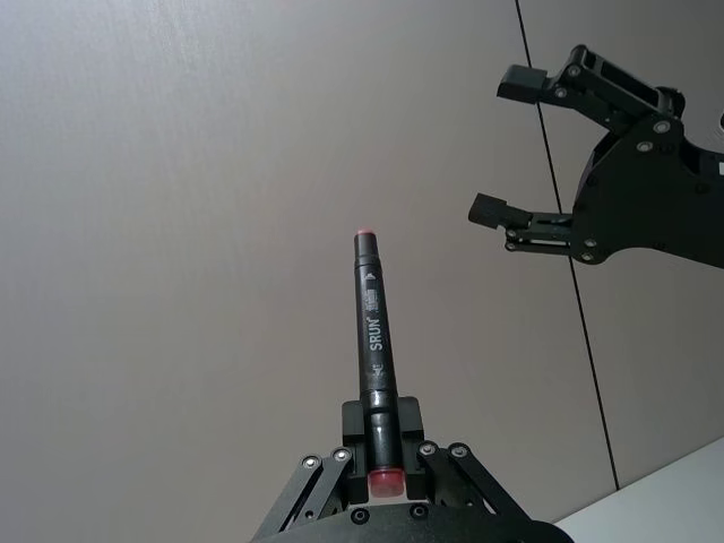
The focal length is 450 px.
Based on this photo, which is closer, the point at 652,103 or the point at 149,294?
the point at 652,103

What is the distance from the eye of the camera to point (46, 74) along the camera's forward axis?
0.36 m

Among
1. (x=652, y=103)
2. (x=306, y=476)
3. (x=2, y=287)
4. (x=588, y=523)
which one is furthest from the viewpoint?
(x=588, y=523)

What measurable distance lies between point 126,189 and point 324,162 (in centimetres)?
17.5

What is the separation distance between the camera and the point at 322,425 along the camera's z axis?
1.345ft

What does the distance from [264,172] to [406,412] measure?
0.30 metres

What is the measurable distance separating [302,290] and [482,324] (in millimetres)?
195

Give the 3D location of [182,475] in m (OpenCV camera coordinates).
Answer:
(-0.152, 0.176, 0.370)

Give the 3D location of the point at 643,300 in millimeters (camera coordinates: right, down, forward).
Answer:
(342, 43, 542)

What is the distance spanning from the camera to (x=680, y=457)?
0.55 metres

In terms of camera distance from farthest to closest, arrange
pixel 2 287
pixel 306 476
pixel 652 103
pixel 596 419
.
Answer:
1. pixel 596 419
2. pixel 2 287
3. pixel 652 103
4. pixel 306 476

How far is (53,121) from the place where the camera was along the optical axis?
1.193ft

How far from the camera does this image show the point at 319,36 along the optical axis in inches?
17.08

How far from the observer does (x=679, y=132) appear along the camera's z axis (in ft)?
0.57

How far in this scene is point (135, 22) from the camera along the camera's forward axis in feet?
1.27

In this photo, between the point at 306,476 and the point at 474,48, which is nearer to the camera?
the point at 306,476

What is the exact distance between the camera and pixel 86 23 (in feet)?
1.23

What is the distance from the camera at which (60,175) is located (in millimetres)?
363

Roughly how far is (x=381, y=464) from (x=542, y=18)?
21.45 inches

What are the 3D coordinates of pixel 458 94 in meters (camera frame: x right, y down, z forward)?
(0.102, -0.184, 0.478)

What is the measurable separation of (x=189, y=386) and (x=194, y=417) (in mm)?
27

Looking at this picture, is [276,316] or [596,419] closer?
[276,316]

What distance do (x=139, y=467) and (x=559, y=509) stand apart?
434 millimetres
